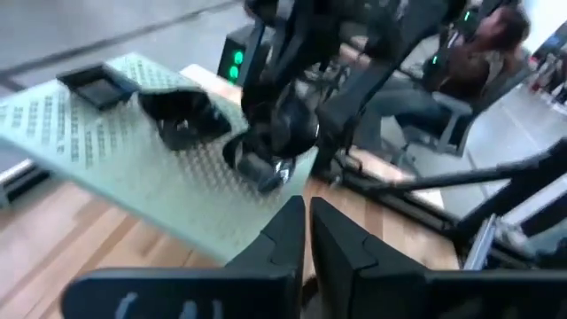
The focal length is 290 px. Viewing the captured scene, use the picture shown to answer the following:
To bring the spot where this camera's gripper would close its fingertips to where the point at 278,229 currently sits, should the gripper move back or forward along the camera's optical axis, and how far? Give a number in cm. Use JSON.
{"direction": "back", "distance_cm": 3.4}

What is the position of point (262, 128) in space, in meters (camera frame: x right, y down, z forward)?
(-0.026, -0.038, 0.327)

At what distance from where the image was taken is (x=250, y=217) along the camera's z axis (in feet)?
0.997

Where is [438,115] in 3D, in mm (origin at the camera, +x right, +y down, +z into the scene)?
(1072, -325, 2003)

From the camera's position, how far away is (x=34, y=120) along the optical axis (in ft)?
0.946

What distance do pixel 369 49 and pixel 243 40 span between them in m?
1.933

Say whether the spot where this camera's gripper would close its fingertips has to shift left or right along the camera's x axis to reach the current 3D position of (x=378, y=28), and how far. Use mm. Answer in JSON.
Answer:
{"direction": "right", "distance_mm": 70}

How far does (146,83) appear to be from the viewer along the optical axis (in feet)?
1.309

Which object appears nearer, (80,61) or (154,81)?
(154,81)

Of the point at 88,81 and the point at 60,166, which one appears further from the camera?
the point at 88,81

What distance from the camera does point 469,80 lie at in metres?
1.817

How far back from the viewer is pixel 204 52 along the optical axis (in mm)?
2852

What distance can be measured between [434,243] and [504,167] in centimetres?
21.4

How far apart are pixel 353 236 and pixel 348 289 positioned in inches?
0.52

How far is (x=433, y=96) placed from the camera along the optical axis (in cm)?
194.5

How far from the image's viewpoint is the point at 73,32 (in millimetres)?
2272

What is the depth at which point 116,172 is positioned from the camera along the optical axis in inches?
11.11

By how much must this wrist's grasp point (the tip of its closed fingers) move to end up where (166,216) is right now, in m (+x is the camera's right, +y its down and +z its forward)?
(-0.122, 0.032, 0.159)

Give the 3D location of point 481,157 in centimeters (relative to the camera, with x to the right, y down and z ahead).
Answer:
(218.4, -5.1, 316.6)

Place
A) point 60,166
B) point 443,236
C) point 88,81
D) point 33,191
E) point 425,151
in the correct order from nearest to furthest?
point 60,166 < point 88,81 < point 33,191 < point 443,236 < point 425,151

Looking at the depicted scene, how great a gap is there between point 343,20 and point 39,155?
306 millimetres

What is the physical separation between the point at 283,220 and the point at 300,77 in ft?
0.840

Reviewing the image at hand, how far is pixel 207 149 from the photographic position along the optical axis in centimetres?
35.2

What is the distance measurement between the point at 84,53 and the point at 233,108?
2.328 meters

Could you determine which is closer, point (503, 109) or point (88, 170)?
point (88, 170)

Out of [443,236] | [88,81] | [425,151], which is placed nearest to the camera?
[88,81]

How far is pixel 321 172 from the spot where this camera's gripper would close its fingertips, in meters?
0.537
